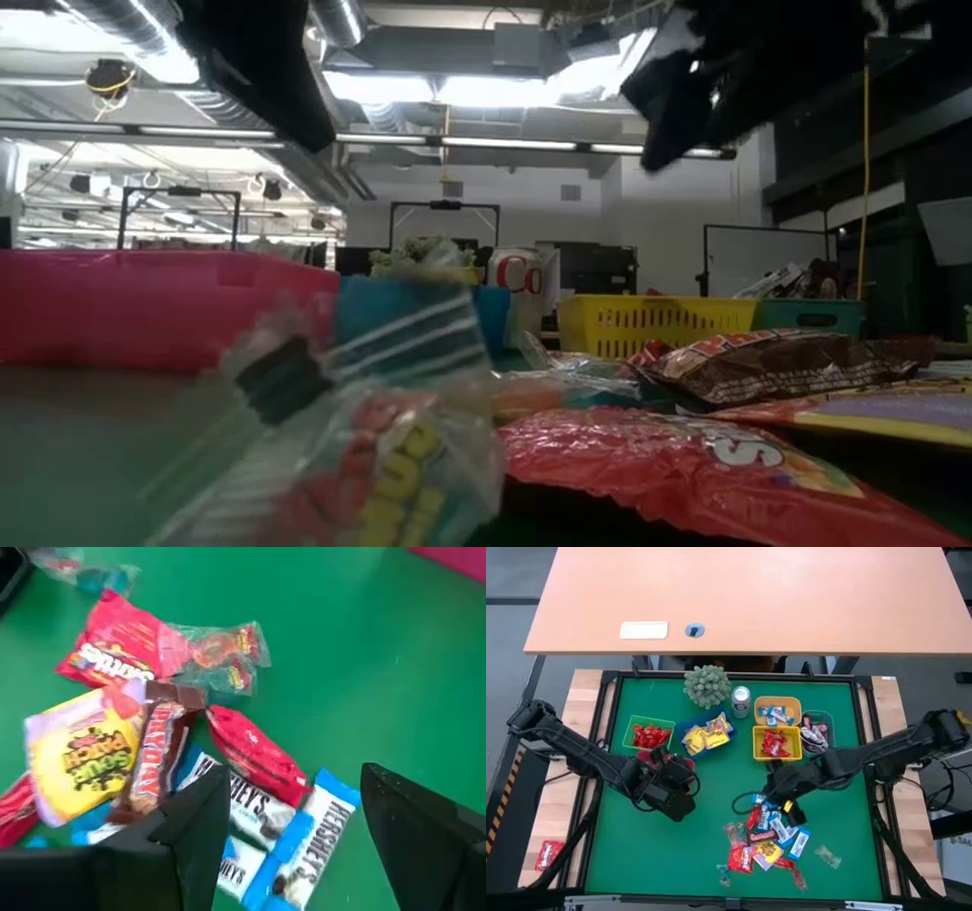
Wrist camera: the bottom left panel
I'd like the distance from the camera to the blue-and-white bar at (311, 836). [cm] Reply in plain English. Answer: I'd estimate 20.2cm.
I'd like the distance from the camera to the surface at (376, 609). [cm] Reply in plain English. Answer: I'd estimate 25.5cm.
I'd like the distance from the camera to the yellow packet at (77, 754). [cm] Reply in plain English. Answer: I'd estimate 21.2cm.
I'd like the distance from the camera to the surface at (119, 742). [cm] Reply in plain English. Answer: I'd estimate 21.9cm.
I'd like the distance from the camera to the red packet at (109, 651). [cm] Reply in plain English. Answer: I'd estimate 24.0cm.
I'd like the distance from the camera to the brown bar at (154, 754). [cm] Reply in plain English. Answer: I'd estimate 20.0cm.
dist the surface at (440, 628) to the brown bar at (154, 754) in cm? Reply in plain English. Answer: The distance is about 23.2cm.
